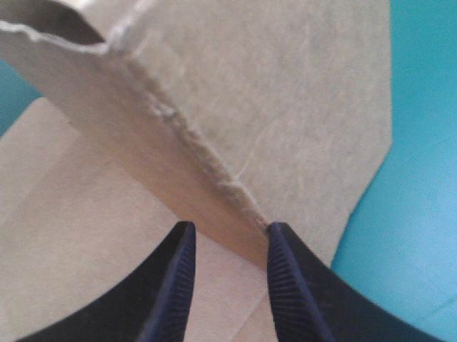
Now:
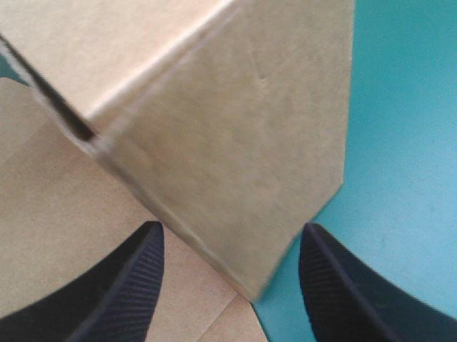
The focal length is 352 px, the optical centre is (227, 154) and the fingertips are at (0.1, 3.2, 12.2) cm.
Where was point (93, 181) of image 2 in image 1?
[126, 180]
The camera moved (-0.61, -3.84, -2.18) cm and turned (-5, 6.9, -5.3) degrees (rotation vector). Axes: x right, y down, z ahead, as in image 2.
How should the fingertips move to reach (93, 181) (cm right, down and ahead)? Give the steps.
Same point in image 1: (126, 180)
Lens distortion: small
With the camera's turn undone = (126, 180) rotated by (5, -6.9, 5.3) degrees = (78, 138)
Parallax in y = 138 − 181 = -43 px
Pixels from centre = 138 − 154 = -16 px
Depth = (focal length × move down − pixels from centre × move ahead) ÷ parallax = (352 × (-3.84) − (-16) × (-2.18)) ÷ (-43) = (-1351.68 − 34.88) ÷ (-43) = -1386.56 ÷ (-43) = 32.2 cm
Right of the camera = (x − centre x) × depth ÷ focal length = (93 − 227) × 32.2 ÷ 352 = -12.3 cm
Down from the camera = (y − centre y) × depth ÷ focal length = (181 − 154) × 32.2 ÷ 352 = 2.5 cm
Offset = (right, down, depth) − fingertips = (-12.3, 2.5, 32.2) − (0.1, 3.2, 12.2) = (-12.4, -0.7, 20.0) cm
Between the fingers? no
